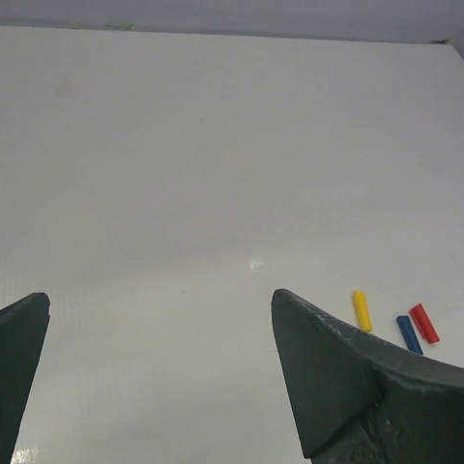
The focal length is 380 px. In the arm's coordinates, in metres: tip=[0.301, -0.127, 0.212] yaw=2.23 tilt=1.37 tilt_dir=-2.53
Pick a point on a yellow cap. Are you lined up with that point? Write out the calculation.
Yellow cap: at (361, 309)
Going straight down, the gripper lands at: (118, 381)
Error right in the image ≈ 0.244 m
Error up in the image ≈ 0.075 m
Image right, in the arm's axes = (cos(yaw), sin(yaw)) = (cos(2.23), sin(2.23)) = (-0.612, 0.790)
Image up, in the arm's axes = (-sin(yaw), cos(yaw)) = (-0.790, -0.612)
Move = error right × image right + error up × image up = 0.244 × (-0.612, 0.790) + 0.075 × (-0.790, -0.612) = (-0.209, 0.147) m
Target = tip + move = (0.301, -0.127) + (-0.209, 0.147) = (0.092, 0.020) m
Distance to move = √((-0.209)² + 0.147²) = 0.256 m
Lined up (within 0.02 m)? 0.256 ≥ 0.02, so no
